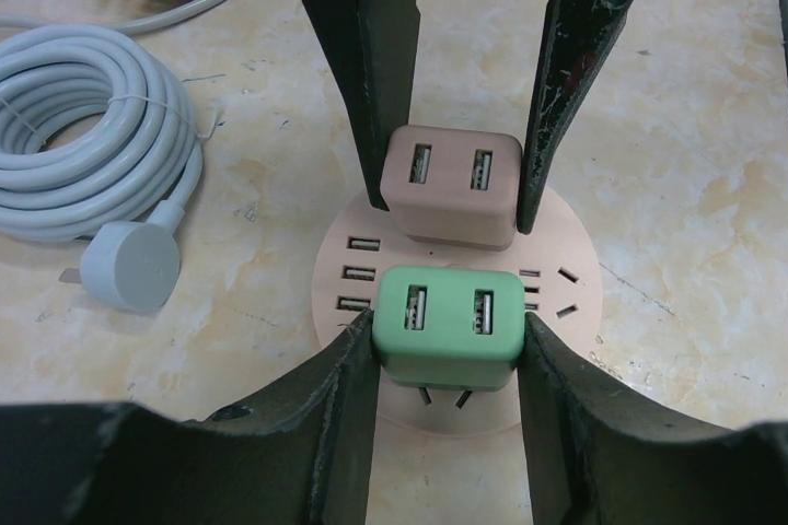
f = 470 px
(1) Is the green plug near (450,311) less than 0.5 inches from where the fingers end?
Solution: No
